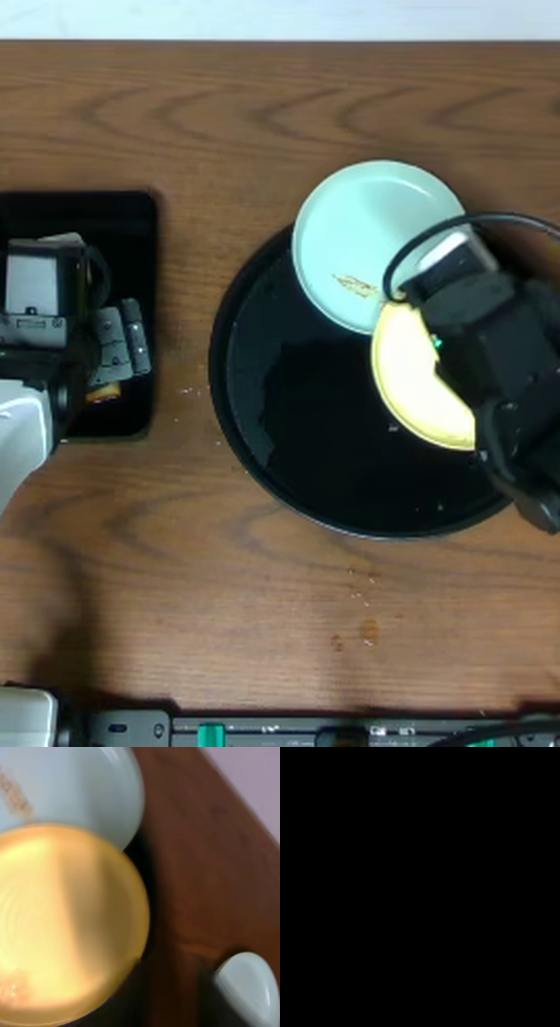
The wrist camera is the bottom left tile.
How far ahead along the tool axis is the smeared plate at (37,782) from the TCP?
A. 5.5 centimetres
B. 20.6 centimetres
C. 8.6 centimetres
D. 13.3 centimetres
B. 20.6 centimetres
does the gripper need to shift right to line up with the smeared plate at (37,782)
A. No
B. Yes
A. No
